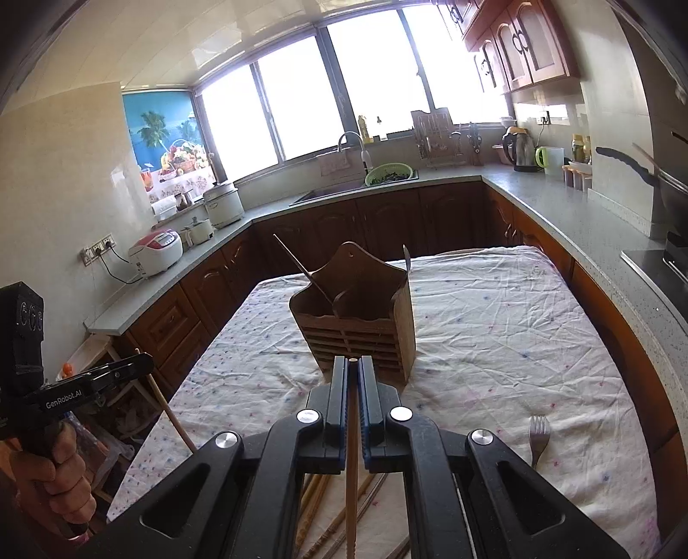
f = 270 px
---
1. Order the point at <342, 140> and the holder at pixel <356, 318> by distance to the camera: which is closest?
The holder at pixel <356, 318>
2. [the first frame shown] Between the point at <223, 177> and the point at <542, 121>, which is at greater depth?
The point at <223, 177>
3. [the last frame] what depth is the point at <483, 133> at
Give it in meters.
1.36 m
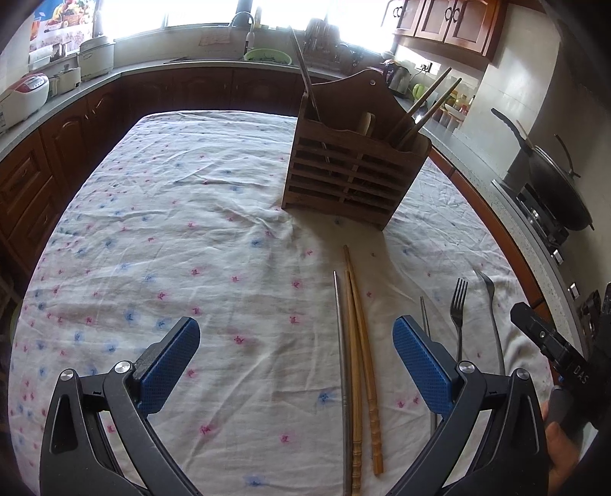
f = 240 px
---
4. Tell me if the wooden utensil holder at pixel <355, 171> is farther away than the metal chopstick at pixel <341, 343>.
Yes
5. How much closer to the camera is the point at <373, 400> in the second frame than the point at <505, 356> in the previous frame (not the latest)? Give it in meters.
0.17 m
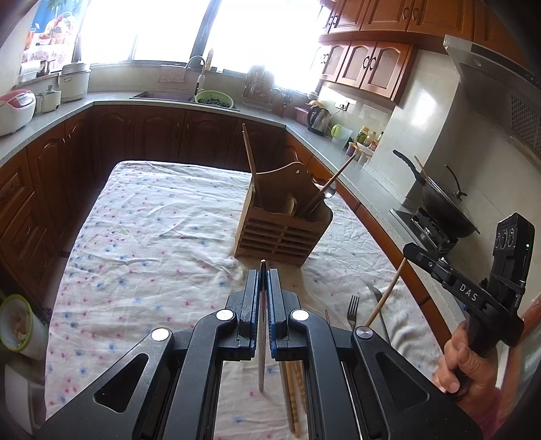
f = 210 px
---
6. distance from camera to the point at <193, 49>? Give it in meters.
1.37 m
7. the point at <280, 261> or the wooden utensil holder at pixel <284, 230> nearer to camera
The wooden utensil holder at pixel <284, 230>
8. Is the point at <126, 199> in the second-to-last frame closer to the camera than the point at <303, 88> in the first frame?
Yes
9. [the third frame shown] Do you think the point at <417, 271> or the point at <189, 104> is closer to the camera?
The point at <417, 271>
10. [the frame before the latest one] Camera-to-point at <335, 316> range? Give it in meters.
0.21 m
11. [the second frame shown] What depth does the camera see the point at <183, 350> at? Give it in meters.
0.09 m
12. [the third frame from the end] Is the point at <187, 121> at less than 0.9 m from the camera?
No
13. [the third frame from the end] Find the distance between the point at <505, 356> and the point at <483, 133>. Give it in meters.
1.69 m
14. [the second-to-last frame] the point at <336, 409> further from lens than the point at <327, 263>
No
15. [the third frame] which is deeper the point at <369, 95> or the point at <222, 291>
The point at <369, 95>
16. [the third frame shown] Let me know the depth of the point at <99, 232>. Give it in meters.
0.32 m
